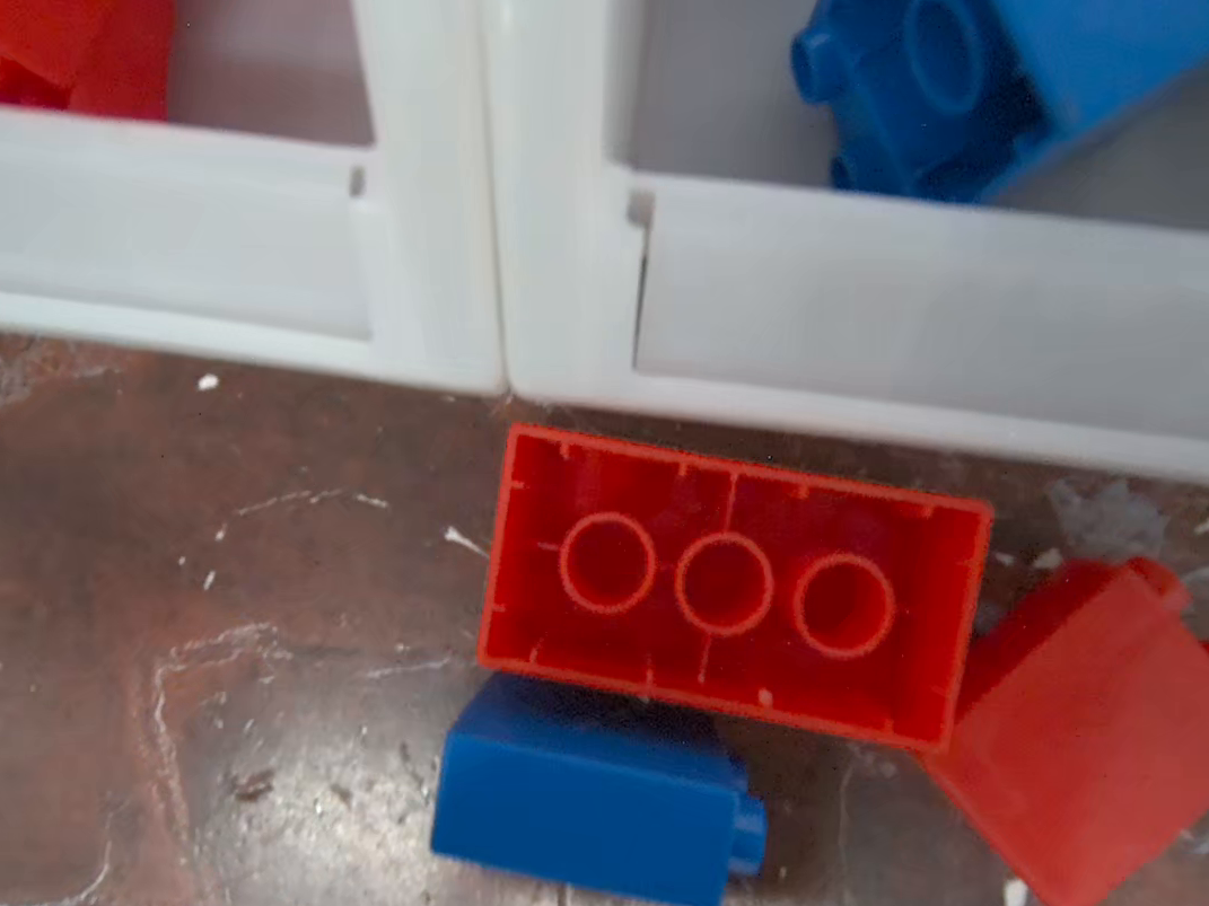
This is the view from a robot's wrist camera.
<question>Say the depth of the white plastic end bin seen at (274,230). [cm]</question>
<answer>8.6 cm</answer>
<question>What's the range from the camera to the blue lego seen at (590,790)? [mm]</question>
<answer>97 mm</answer>
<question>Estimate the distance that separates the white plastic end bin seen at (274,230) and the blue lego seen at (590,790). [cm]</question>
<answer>7.3 cm</answer>
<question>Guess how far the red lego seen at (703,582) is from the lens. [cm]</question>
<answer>10.7 cm</answer>
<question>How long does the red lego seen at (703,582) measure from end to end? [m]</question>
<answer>0.064 m</answer>
